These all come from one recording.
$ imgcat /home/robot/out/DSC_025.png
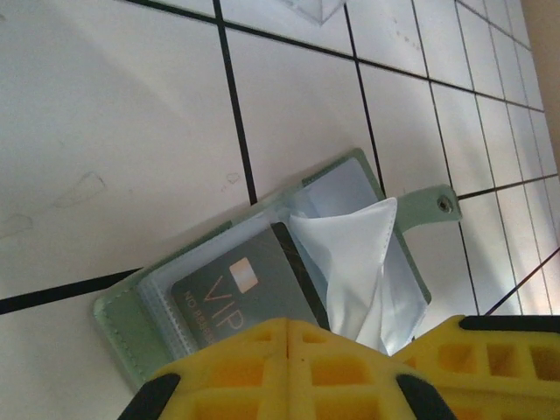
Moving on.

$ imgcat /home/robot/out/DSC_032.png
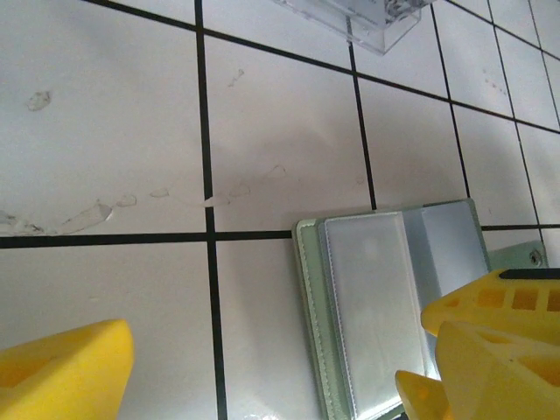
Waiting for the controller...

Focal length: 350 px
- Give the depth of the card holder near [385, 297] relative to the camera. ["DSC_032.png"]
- 177 mm
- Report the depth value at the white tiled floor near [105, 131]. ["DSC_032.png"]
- 134 mm
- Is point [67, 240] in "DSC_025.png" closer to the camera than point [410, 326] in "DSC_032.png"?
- Yep
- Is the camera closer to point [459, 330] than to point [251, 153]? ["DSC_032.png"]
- Yep
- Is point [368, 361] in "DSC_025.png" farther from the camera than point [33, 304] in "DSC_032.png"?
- Nope
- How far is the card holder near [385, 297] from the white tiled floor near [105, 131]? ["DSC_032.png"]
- 150 mm
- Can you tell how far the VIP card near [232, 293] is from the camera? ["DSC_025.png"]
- 123 mm
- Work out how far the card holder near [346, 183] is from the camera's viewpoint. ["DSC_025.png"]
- 187 mm
